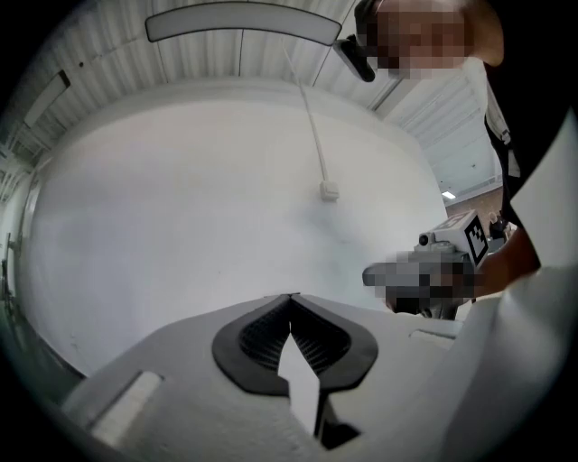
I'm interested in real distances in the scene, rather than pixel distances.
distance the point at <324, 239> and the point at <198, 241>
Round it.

57cm

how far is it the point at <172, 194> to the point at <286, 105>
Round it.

102cm

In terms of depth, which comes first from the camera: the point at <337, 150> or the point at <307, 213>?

the point at <307, 213>

